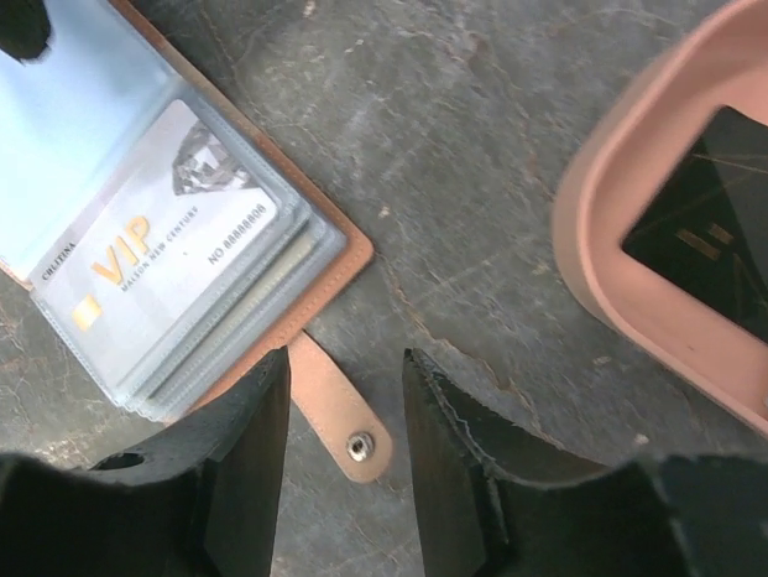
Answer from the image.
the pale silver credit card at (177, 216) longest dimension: 8.6 centimeters.
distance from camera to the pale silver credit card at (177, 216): 17.3 centimeters.
